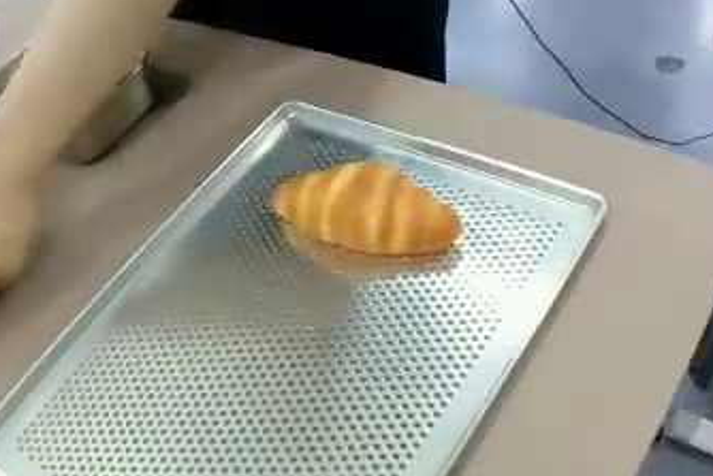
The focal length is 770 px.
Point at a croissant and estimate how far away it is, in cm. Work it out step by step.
Pixel: (366, 208)
Endpoints: (274, 209), (455, 209)
Size in pixels = 455 - 274 = 181 px
Actual size: about 13.6 cm
Distance from the camera = focal length * actual size / size in pixels = 770 * 13.6 / 181 = 57.9 cm
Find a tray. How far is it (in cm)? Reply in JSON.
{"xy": [238, 462], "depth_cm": 47.9}
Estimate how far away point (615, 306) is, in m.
0.503
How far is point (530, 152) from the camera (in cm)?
60.2
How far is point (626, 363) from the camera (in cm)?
47.6
